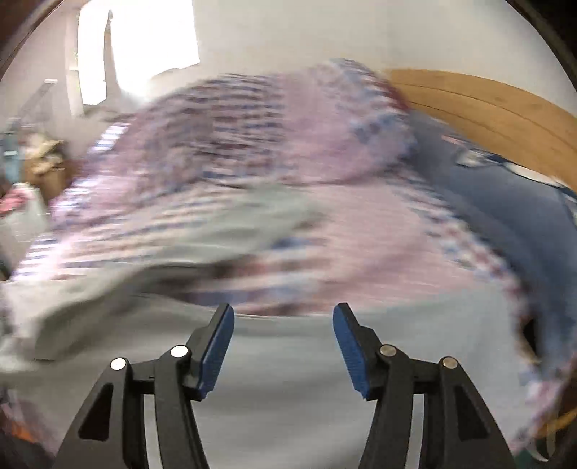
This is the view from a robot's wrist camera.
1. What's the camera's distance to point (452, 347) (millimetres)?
184 millimetres.
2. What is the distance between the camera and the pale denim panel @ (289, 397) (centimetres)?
18.4 centimetres.
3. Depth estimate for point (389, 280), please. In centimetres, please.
29.5 centimetres.
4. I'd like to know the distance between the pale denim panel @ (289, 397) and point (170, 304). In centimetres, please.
19.0 centimetres.
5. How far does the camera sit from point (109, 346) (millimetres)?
212 millimetres.
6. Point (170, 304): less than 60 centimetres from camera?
Yep.
